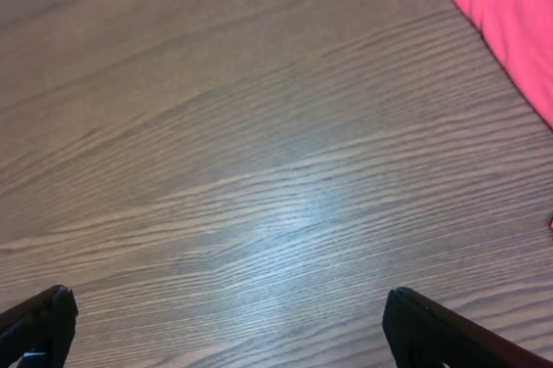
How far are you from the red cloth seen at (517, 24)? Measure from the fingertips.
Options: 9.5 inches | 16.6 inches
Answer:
16.6 inches
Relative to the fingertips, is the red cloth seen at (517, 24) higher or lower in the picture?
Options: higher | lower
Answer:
higher
